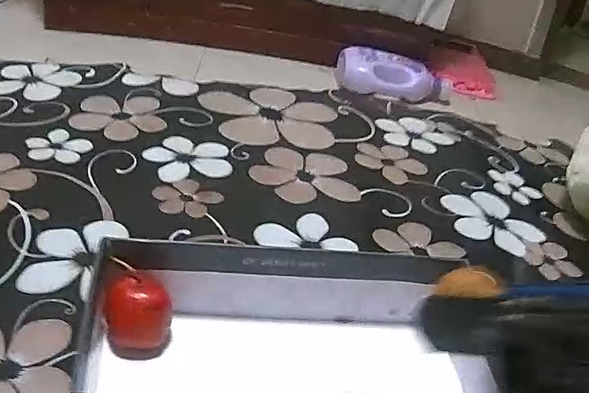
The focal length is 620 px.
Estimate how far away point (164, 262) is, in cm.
27.5
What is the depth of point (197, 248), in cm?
27.3
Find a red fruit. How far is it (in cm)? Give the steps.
Position in the image: (137, 306)
Opposite edges: (137, 272), (137, 351)
Size in the image = 351 - 272 = 79 px
Real size ≈ 3.4 cm
Distance = focal length · real size / size in the image = 620 · 3.4 / 79 = 26.7 cm
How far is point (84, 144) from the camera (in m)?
0.407
